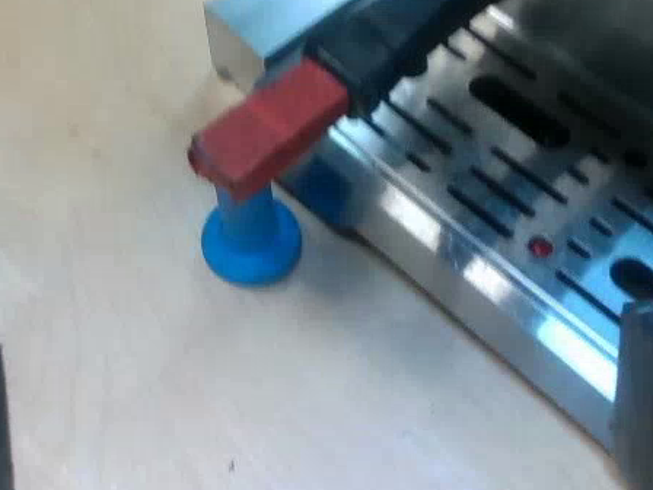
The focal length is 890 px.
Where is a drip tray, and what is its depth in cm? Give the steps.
Location: (531, 199)
Edge pixels: (462, 321), (634, 108)
Apparent size = √((634 − 462)² + (321 − 108)²) = 274 px
Real size ≈ 13.2 cm
Depth = focal length × real size ÷ apparent size = 890 × 13.2 ÷ 274 = 42.9 cm
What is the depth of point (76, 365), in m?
0.428
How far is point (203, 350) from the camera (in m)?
0.430
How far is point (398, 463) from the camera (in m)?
0.399
